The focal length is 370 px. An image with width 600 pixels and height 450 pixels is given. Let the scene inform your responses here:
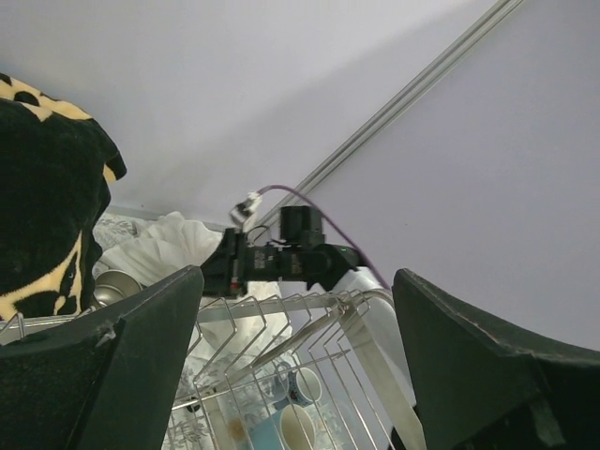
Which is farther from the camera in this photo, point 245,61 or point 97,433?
point 245,61

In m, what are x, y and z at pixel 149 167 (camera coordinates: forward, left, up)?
(0.726, 0.306, 0.126)

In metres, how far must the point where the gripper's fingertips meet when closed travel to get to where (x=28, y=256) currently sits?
0.333

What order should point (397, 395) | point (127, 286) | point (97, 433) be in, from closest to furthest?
point (97, 433)
point (397, 395)
point (127, 286)

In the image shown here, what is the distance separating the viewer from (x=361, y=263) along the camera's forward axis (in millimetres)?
535

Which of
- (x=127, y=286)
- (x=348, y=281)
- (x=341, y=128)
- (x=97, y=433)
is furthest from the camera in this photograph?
(x=341, y=128)

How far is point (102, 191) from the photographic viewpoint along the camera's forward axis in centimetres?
53.1

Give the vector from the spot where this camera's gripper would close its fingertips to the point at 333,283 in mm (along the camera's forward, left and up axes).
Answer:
(359, -46, -55)

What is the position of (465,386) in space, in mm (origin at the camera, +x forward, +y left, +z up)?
(84, -38, -36)

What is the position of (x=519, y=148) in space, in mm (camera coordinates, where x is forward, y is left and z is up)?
(706, -424, 160)

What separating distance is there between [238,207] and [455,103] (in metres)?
0.527

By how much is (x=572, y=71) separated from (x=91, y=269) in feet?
2.874

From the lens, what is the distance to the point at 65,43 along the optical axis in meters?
0.481

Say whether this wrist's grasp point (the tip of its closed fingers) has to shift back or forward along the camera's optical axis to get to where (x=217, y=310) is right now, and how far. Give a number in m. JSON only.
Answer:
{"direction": "forward", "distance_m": 0.133}

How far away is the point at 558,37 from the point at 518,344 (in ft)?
2.775

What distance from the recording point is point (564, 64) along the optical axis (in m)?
0.673

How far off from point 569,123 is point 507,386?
779mm

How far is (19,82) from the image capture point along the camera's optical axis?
475mm

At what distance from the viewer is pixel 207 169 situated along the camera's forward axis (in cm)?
80.3

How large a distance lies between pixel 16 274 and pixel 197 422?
38.9 centimetres

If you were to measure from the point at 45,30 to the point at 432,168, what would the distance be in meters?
0.718

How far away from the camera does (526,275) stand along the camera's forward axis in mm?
680

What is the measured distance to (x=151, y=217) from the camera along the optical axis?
819 millimetres

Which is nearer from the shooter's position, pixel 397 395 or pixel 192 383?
pixel 397 395

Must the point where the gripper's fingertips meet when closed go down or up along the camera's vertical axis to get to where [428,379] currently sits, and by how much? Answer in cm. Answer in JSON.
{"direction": "down", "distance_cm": 2.6}

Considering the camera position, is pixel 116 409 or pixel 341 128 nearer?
pixel 116 409

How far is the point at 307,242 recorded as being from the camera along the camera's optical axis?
0.548 metres
